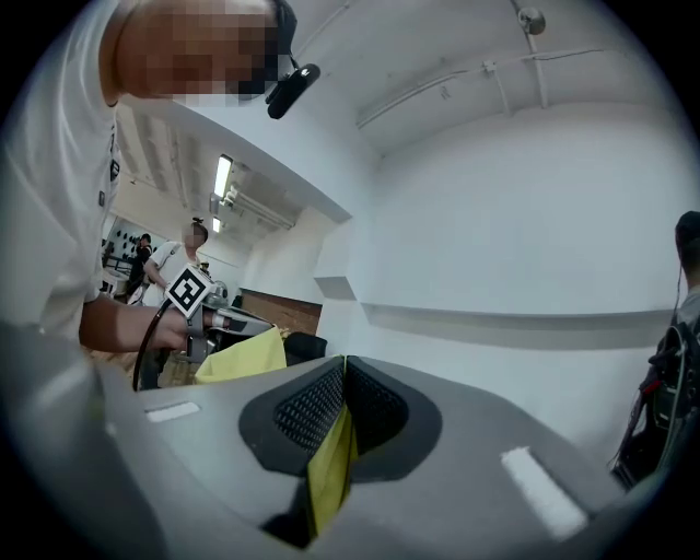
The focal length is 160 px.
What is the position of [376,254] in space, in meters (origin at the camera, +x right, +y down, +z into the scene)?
(0.205, -0.179, 1.235)

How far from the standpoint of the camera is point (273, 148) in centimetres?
84.1

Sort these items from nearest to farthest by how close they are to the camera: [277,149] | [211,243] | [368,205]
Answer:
1. [277,149]
2. [368,205]
3. [211,243]

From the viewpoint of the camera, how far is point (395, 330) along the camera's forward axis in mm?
1092

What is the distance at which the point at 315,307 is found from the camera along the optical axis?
1865 millimetres

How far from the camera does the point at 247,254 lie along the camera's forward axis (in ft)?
19.334

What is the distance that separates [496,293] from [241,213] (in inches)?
165.91

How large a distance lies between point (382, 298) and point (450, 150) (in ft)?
4.324

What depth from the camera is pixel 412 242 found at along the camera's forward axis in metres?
1.040

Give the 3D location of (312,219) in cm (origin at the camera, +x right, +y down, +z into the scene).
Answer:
(-60.8, -94.8, 255.2)

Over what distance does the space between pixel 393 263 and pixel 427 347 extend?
0.583m

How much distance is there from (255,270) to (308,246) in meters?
2.947

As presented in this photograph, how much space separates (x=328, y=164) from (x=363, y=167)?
0.457 metres

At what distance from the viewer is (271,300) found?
2994 millimetres

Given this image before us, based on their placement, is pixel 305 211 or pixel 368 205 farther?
pixel 305 211

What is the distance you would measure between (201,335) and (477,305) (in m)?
0.960

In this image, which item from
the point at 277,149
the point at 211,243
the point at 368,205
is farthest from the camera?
the point at 211,243

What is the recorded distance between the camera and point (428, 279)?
88.5 cm

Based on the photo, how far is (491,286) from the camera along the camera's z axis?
0.638 metres

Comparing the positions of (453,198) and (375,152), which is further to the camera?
(375,152)

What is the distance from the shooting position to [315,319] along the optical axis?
1.794 metres

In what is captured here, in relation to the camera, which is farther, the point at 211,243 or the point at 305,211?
the point at 211,243

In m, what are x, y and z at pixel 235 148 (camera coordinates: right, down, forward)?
(-0.739, -0.841, 0.775)
